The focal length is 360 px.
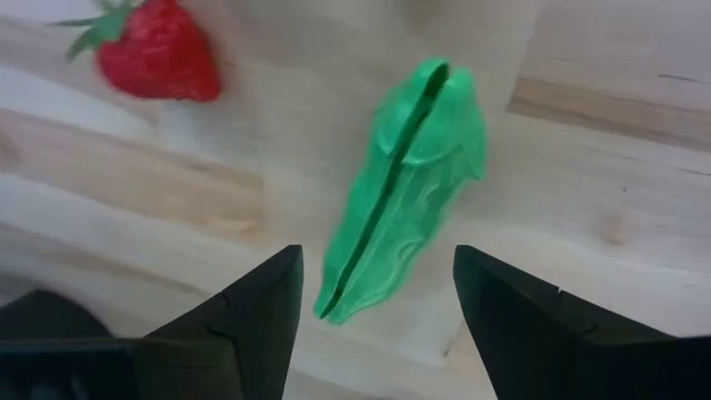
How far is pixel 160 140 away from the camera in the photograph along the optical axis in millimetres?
155

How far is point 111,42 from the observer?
10.2cm

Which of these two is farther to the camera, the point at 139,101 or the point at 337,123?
the point at 139,101

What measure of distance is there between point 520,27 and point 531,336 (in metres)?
0.077

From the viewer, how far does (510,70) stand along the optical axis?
0.331ft

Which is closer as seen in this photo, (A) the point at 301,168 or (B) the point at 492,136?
(B) the point at 492,136

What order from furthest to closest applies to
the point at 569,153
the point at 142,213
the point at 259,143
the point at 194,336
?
1. the point at 142,213
2. the point at 259,143
3. the point at 569,153
4. the point at 194,336

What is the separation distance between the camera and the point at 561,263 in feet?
0.422

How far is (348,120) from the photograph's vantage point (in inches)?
4.88

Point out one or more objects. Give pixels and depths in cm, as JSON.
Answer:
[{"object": "green pod", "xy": [402, 231], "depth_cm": 10.5}, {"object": "strawberry", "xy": [156, 56], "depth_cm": 10.5}]

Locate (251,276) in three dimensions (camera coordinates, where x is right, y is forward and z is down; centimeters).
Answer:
(-2.3, 8.2, 1.7)

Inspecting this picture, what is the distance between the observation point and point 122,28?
10.1 cm

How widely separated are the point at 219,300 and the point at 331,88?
7.7 cm

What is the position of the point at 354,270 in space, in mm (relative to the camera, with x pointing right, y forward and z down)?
(0, 116, 22)

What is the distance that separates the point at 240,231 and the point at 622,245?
15.2 cm

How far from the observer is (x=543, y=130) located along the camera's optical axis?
0.107m

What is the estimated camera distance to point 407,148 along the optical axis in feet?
0.297

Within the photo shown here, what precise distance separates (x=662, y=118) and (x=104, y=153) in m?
0.215
